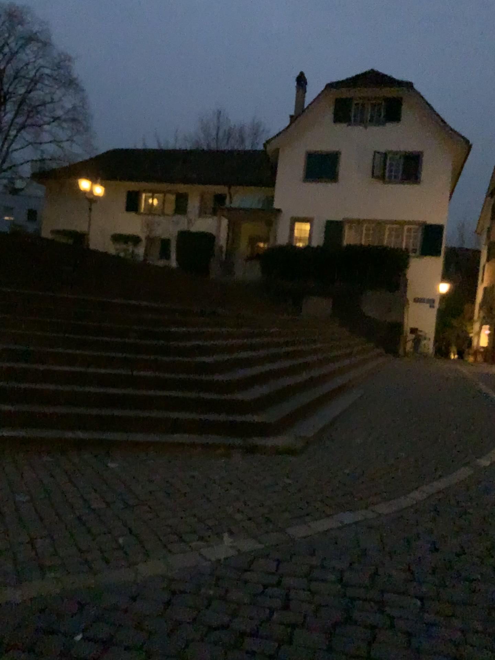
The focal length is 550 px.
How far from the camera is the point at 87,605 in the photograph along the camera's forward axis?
7.93 feet

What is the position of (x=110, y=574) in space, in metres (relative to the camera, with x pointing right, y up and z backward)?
(-0.67, -1.24, -2.70)

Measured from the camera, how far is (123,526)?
3252 millimetres

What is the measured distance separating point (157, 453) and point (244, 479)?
33.4 inches

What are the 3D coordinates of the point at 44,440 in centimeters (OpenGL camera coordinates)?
(-169, -98, -458)

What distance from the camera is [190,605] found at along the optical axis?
97.7 inches

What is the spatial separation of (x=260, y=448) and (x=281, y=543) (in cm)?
181

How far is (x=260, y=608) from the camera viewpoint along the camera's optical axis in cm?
250

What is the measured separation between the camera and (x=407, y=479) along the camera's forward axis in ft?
15.1

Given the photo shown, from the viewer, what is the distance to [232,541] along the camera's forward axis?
318cm

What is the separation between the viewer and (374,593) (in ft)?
8.83

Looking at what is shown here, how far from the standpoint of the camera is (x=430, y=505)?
409 cm

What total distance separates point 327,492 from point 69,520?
187 centimetres

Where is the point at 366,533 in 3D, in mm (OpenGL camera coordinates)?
(745, -1315, -3432)

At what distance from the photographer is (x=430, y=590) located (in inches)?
109
